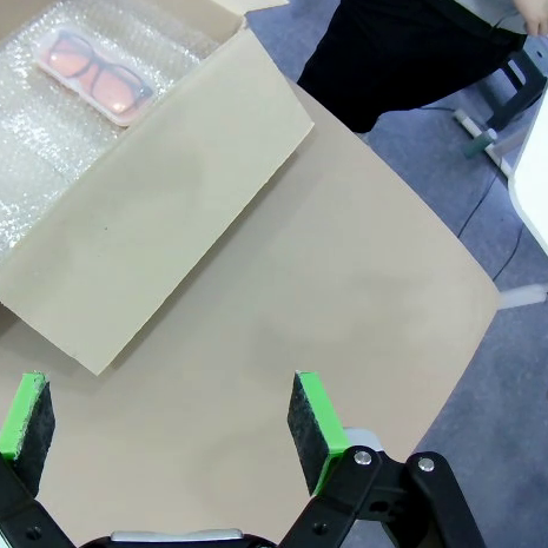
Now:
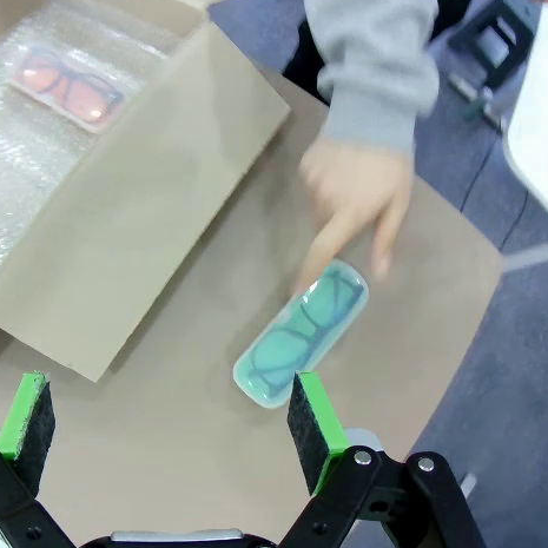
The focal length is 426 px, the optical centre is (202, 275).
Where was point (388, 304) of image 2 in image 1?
[388, 326]
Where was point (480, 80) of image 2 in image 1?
[485, 119]
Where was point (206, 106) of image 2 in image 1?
[236, 113]
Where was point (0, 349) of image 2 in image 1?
[2, 331]
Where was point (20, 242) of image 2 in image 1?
[39, 223]
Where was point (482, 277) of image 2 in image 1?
[478, 309]
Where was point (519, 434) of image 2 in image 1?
[489, 470]
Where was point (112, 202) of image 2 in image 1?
[135, 194]
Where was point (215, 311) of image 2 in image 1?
[220, 316]
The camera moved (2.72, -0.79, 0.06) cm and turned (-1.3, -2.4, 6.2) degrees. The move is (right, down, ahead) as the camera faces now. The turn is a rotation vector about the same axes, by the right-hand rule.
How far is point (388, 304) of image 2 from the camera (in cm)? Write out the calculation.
In image 1: (388, 326)
Lens distortion: too large to triangulate
Depth ≈ 42.9 cm
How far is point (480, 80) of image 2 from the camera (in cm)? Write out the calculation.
In image 1: (485, 119)
Lens distortion: too large to triangulate
Depth ≈ 151.7 cm
